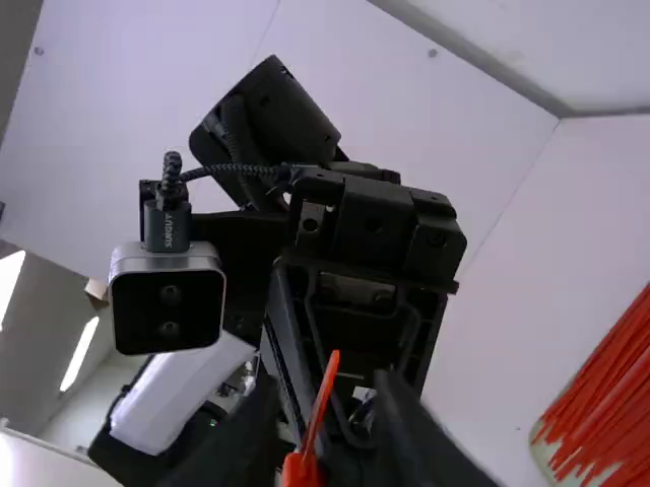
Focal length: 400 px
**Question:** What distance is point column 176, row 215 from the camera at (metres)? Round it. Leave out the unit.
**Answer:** 0.15

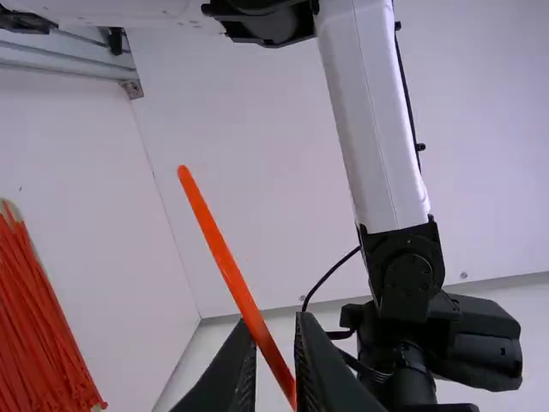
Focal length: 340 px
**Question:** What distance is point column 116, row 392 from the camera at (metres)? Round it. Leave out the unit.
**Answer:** 0.59

